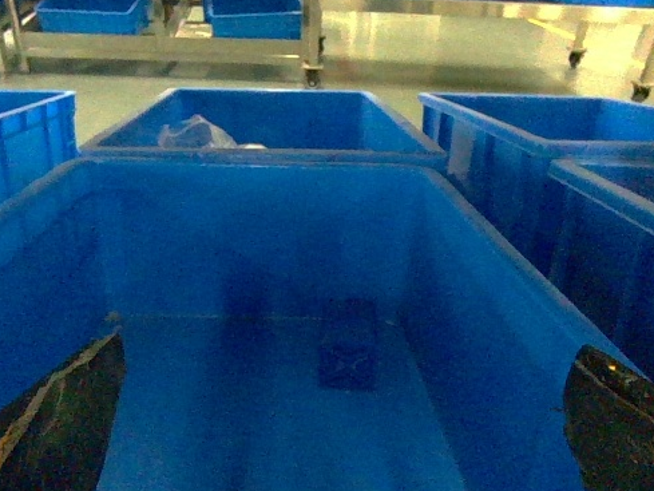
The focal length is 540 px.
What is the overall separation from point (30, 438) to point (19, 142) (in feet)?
2.455

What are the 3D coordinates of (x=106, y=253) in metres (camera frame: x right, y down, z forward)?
(-0.205, 0.008, 0.493)

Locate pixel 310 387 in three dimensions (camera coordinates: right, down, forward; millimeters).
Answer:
(-13, 115, 436)

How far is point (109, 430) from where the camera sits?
10.1 centimetres

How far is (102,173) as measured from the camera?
466 mm

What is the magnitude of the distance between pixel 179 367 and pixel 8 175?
0.408m

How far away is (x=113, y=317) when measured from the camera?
0.511m

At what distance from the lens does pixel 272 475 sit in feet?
1.180

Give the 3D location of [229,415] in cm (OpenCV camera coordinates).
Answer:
(-7.4, 12.9, 40.6)

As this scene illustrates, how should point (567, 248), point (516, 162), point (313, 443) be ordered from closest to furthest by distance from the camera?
point (313, 443) < point (567, 248) < point (516, 162)

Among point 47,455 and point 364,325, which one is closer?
point 47,455

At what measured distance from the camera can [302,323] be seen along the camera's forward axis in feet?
1.679

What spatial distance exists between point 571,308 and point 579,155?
0.314 metres

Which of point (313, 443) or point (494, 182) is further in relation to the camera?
point (494, 182)

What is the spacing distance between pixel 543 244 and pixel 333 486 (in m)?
0.313

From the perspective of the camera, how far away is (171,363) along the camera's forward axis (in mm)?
456

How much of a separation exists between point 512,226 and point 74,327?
448 mm

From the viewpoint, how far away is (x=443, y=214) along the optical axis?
409mm

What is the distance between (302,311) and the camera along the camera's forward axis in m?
0.518

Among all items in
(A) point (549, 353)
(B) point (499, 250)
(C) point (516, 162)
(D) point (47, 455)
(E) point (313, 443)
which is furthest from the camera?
(C) point (516, 162)

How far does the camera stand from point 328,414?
411 mm

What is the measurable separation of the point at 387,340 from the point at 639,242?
21.4cm

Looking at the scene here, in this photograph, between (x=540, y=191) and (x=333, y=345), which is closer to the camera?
(x=333, y=345)
